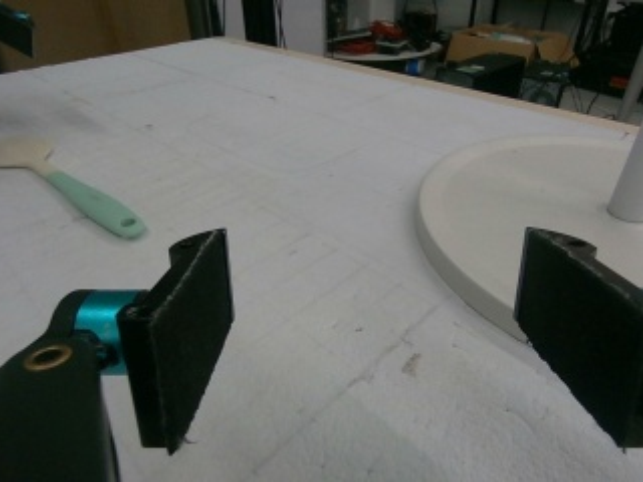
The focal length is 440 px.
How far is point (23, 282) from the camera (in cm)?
19.9
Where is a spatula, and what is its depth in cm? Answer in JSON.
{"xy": [23, 151], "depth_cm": 32.3}
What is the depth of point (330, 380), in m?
0.153
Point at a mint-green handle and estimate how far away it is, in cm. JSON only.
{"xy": [93, 203], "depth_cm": 25.3}
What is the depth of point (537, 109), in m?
0.382
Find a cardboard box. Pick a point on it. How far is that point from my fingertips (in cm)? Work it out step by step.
Where the fingertips would meet: at (363, 266), depth ≈ 11.2 cm
Cardboard box: at (485, 39), depth ≈ 234.5 cm
Ahead = object depth − fingertip depth = 234.5 − 11.2 = 223.3 cm
Right of the fingertips ≈ 83.5 cm
Down from the fingertips ≈ -109.4 cm
Total distance = √(ahead² + right² + down²) = √(223.3² + 83.5² + (-109.4)²) = 262.3 cm
